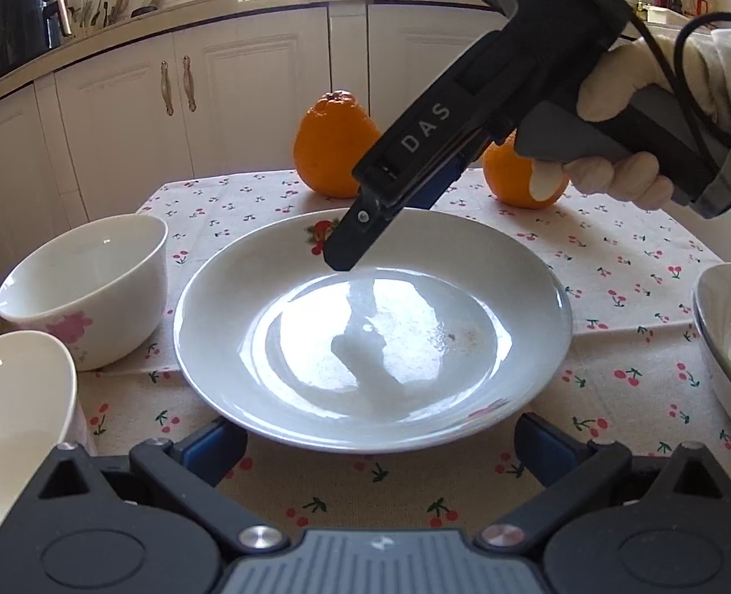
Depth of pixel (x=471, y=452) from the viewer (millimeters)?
approximately 151 mm
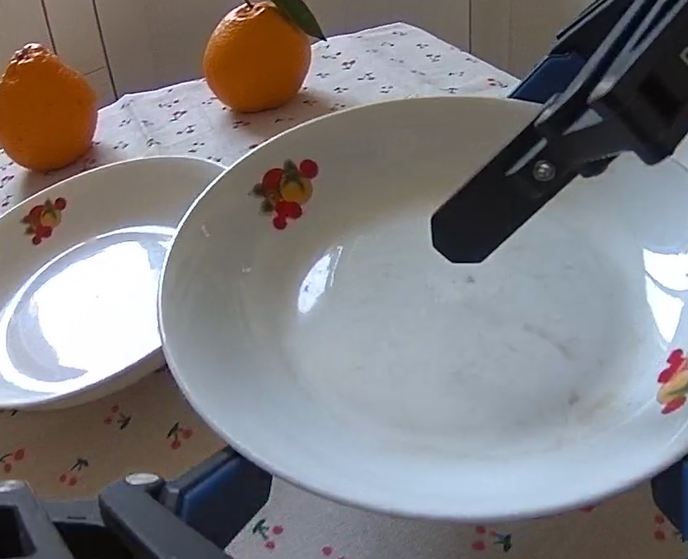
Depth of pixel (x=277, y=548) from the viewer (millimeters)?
approximately 192 mm
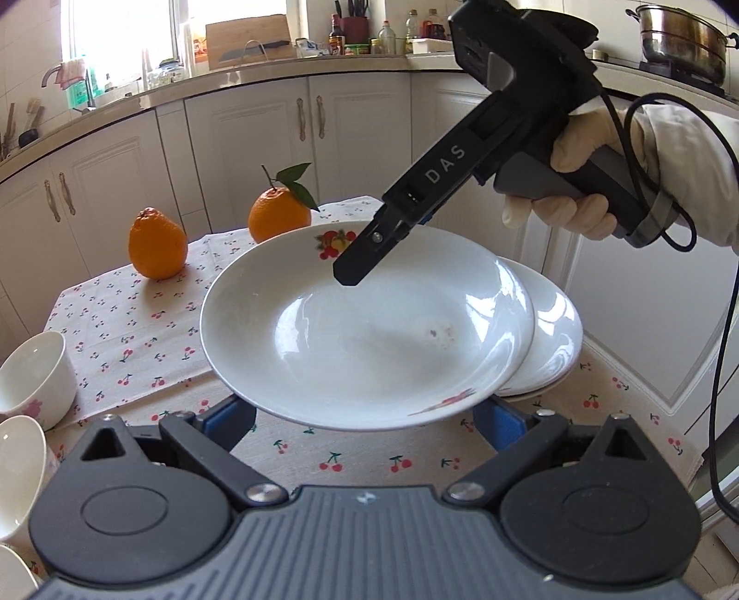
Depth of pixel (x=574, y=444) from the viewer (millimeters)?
approximately 80 mm
